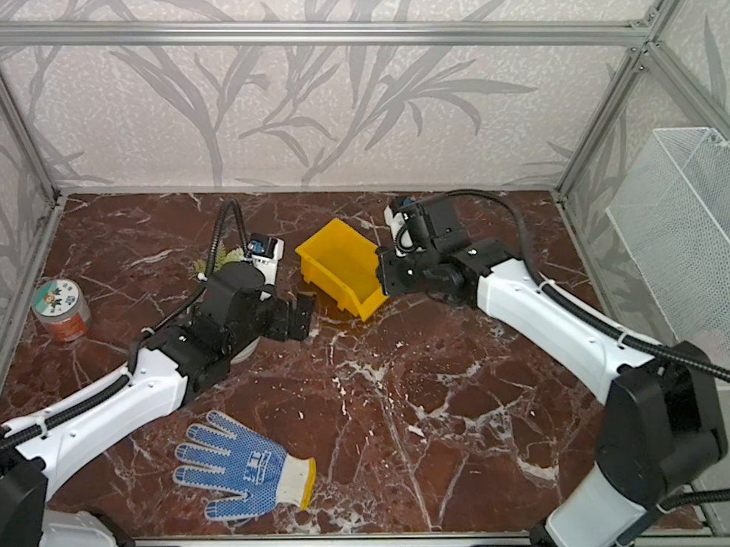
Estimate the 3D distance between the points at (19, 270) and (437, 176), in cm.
95.0
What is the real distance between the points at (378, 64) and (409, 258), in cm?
44.8
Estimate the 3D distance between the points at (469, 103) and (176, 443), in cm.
85.8
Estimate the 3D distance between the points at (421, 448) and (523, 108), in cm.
71.3
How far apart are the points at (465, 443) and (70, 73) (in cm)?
97.6
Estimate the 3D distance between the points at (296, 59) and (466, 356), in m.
0.638
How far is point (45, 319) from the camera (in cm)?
94.2
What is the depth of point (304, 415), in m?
0.906
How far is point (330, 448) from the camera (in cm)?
87.1
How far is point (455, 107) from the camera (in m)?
1.122
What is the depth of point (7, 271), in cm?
111.2
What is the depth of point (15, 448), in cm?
44.7
